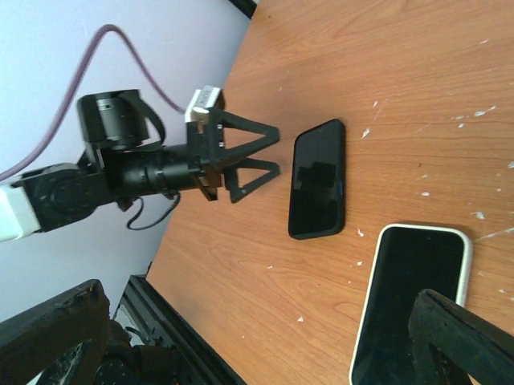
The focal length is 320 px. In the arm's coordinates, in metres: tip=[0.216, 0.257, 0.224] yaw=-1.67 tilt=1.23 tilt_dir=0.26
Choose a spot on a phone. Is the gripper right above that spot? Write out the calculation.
Phone: pixel (316, 202)
Spot straight below the gripper: (481, 355)
Offset right in the image ≈ -0.111 m
Offset up in the image ≈ 0.170 m
Image right, in the arm's axes = (cos(yaw), sin(yaw)) = (cos(-1.67), sin(-1.67)) = (-0.099, -0.995)
Image up, in the arm's axes = (-sin(yaw), cos(yaw)) = (0.995, -0.099)
Move = offset right · image right + offset up · image up = -0.111 · (-0.099, -0.995) + 0.170 · (0.995, -0.099) = (0.180, 0.094) m
New position = tip + move = (0.216, 0.257) + (0.180, 0.094) = (0.396, 0.351) m
Length of the move = √(0.180² + 0.094²) = 0.203 m
Lined up (within 0.02 m)? 0.203 ≥ 0.02, so no
